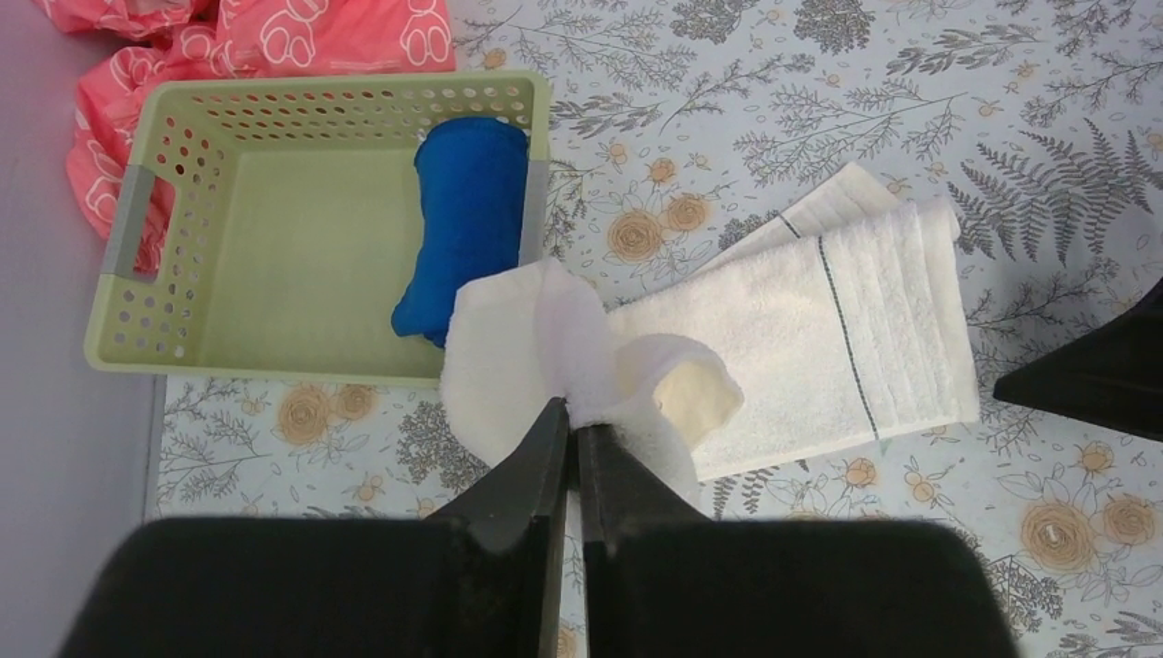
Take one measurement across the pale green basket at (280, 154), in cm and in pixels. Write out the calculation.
Actual span ≈ 21.4 cm
Edge pixels: (310, 378), (325, 78)
Span in the image = √((325 − 310)² + (378 − 78)²) = 300 px
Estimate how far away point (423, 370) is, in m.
0.43
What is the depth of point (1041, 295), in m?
0.39
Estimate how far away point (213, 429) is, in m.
0.45
